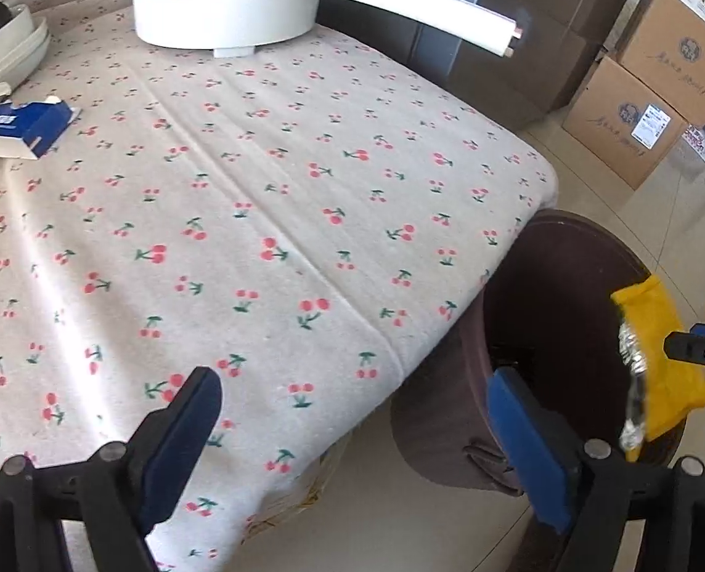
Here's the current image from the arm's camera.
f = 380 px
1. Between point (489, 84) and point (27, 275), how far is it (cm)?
65.9 cm
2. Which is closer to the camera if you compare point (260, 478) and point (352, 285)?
point (260, 478)
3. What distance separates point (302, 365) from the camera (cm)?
16.5 cm
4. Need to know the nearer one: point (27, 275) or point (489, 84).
point (27, 275)
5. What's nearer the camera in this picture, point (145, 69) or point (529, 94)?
point (145, 69)
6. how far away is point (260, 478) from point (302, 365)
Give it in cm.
5.4 cm
